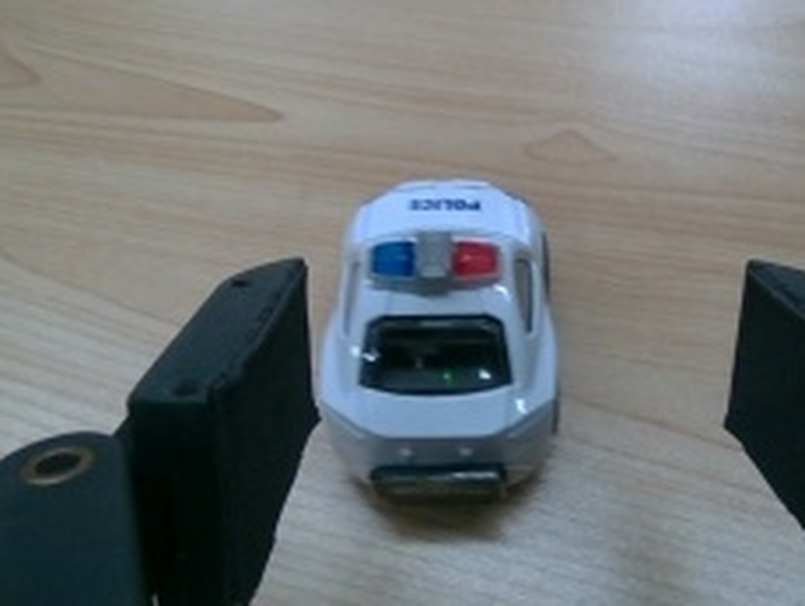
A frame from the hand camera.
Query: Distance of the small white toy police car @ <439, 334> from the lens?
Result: 12.2 centimeters
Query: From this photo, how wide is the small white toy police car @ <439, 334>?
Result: 3.8 centimeters
